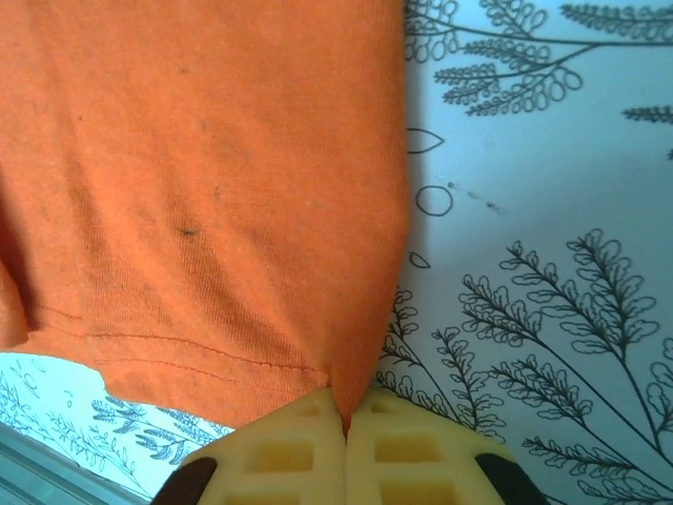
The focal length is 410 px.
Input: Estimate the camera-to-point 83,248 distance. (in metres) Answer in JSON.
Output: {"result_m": 0.111}
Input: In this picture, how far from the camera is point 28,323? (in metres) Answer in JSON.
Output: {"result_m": 0.141}
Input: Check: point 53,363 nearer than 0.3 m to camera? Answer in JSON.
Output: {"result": true}
